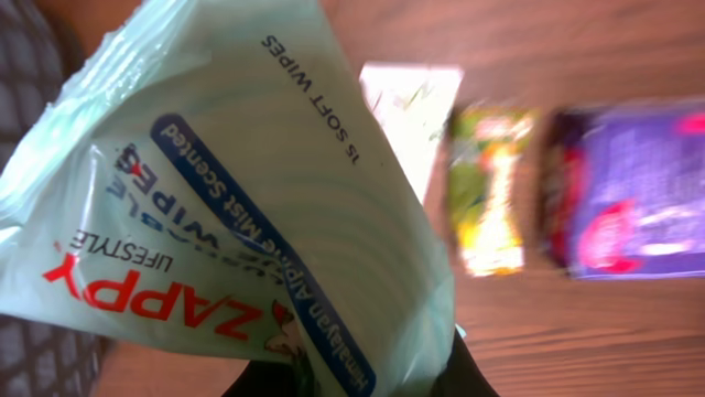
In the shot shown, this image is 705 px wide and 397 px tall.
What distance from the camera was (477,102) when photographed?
0.30 meters

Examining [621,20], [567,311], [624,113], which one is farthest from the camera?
[567,311]

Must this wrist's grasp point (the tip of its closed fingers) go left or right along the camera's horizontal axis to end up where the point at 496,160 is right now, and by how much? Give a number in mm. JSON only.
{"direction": "right", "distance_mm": 104}

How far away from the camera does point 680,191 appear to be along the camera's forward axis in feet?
0.82

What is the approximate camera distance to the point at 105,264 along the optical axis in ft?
0.24

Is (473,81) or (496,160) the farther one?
(473,81)

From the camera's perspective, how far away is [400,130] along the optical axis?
0.28 metres

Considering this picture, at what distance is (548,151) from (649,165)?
0.229ft

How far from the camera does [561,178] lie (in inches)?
10.93

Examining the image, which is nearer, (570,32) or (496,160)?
(496,160)

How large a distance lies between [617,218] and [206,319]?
11.44 inches

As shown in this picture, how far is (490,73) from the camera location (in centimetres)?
29.3

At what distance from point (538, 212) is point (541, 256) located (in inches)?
1.68

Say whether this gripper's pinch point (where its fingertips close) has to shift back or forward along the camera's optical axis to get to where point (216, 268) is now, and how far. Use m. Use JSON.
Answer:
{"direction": "back", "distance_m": 0.021}

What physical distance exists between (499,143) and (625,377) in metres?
0.29

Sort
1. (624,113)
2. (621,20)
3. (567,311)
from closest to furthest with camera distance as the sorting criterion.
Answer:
(624,113) → (621,20) → (567,311)

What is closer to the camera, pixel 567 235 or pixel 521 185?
pixel 567 235

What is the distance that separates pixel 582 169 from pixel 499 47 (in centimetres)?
11.6

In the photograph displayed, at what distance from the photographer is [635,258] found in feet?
0.87

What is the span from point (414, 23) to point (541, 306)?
28.0cm

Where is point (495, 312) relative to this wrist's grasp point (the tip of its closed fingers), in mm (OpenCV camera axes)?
(136, 74, 246)

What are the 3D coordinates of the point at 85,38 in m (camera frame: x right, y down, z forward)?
(-0.224, -0.135, 0.296)

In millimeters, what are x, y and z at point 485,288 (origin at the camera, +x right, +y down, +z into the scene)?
(124, 83, 336)

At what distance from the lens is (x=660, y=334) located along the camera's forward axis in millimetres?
341

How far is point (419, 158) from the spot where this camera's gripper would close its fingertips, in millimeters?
197

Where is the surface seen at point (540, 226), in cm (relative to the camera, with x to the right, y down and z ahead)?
(16.8, 2.4, 32.1)

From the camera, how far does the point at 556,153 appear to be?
0.28m
